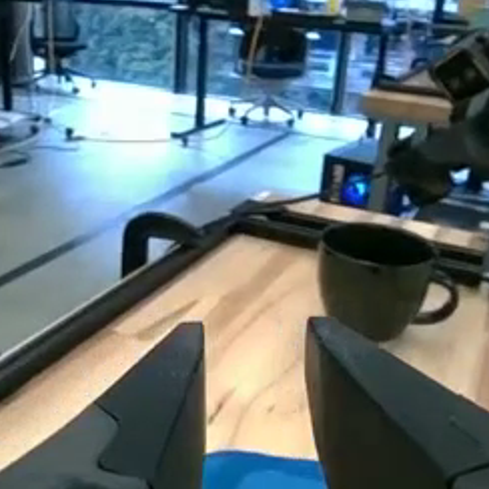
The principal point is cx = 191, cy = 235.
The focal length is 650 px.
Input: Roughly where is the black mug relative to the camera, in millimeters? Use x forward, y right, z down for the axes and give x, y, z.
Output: [583, 168, 33]
